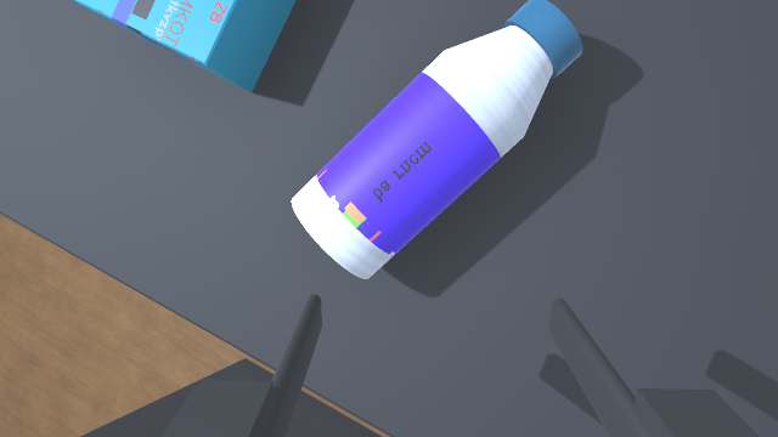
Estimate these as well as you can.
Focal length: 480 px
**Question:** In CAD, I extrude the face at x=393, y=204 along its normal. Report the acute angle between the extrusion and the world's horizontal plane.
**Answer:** roughly 60 deg

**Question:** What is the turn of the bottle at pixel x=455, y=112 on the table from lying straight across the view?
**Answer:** roughly 42 deg

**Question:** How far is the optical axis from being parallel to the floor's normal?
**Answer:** roughly 13 deg

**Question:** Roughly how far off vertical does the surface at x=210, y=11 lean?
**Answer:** roughly 90 deg

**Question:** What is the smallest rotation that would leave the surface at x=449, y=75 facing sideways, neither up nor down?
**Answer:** roughly 67 deg

